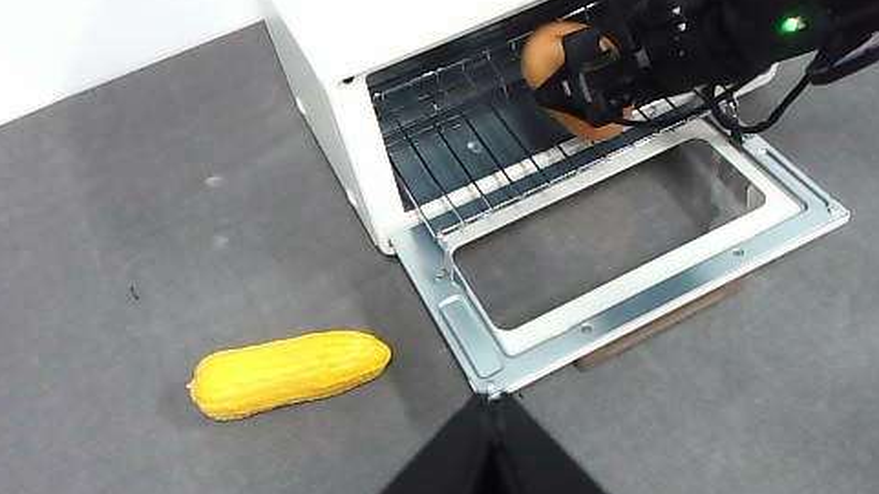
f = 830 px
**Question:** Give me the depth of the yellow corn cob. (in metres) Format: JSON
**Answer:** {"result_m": 0.56}

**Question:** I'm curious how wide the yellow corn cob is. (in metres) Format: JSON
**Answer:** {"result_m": 0.04}

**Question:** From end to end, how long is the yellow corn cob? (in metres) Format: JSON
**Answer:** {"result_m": 0.14}

